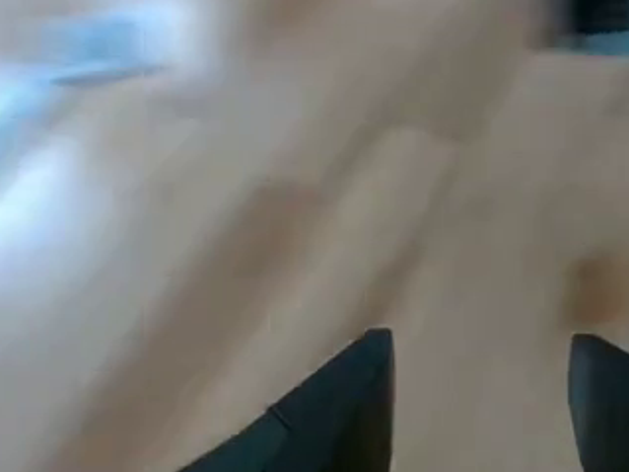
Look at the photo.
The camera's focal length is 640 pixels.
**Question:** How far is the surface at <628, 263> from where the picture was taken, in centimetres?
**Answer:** 22.8 cm

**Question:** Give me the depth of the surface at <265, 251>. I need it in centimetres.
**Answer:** 27.1 cm

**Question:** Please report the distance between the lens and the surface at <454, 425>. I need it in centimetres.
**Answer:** 20.8 cm

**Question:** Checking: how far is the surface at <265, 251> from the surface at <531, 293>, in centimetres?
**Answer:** 11.0 cm

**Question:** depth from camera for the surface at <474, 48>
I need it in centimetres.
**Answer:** 32.3 cm

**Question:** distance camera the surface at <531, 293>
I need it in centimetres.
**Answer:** 23.1 cm

